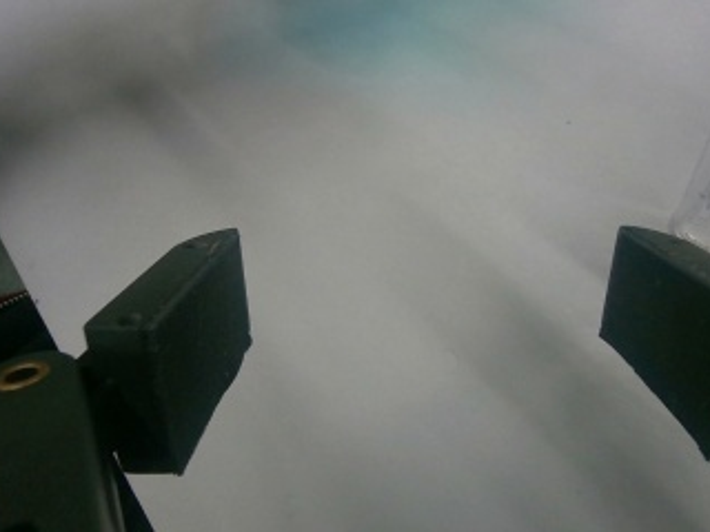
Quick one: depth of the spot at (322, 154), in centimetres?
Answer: ~19.2 cm
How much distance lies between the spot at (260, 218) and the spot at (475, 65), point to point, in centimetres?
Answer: ~10.2 cm
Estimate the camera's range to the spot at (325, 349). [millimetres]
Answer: ~158 mm
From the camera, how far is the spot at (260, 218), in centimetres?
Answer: ~19.0 cm
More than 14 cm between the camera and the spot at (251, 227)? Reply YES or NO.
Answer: YES
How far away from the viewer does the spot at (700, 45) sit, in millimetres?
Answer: ~151 mm
